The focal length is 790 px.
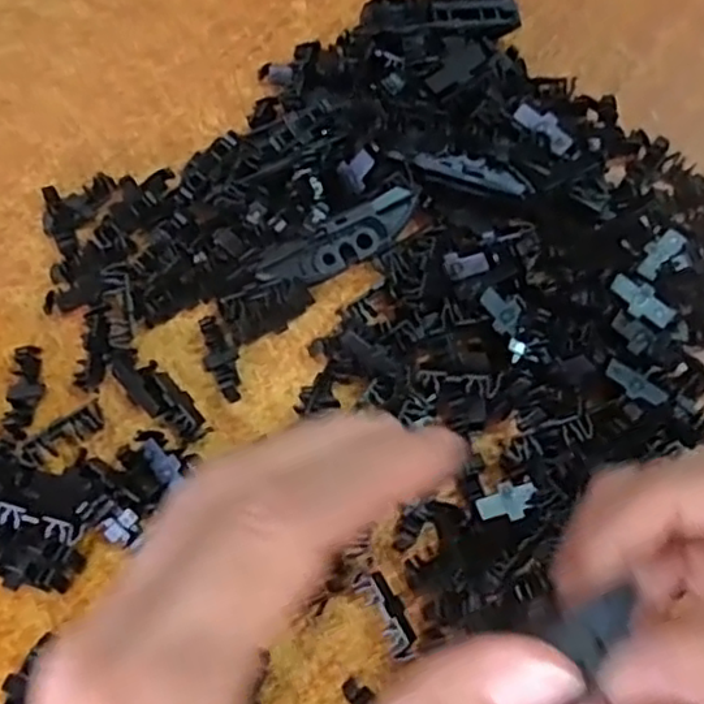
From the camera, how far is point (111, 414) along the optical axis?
1.005 feet

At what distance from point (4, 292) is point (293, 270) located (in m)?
0.119

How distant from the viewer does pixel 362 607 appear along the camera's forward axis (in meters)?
0.282

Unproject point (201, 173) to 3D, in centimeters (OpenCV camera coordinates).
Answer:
(-6.2, -7.3, 32.1)

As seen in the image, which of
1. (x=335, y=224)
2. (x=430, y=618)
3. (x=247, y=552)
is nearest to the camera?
(x=247, y=552)

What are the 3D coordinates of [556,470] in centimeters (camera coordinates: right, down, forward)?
(7.4, 4.3, 28.4)

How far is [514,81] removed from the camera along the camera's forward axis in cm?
33.3

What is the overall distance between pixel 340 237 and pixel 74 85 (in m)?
0.153

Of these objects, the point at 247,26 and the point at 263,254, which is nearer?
the point at 263,254

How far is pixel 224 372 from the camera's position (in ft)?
1.007

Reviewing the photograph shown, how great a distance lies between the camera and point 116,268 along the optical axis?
12.30 inches

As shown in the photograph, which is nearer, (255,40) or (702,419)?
(702,419)

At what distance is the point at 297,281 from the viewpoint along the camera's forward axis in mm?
310

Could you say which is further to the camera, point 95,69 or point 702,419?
point 95,69

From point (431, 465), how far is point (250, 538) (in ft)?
0.128

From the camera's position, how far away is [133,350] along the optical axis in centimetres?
31.3

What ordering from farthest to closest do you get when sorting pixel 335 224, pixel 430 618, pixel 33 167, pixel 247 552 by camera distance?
pixel 33 167, pixel 335 224, pixel 430 618, pixel 247 552

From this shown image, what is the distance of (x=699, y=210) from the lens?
0.335 meters

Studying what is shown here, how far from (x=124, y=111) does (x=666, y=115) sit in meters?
0.250

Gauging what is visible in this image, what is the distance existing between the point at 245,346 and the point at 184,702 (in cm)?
20.2

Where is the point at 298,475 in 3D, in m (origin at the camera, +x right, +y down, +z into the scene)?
(-0.010, 0.022, 0.144)

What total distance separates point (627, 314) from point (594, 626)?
0.136 metres

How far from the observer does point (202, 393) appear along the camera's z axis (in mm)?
309
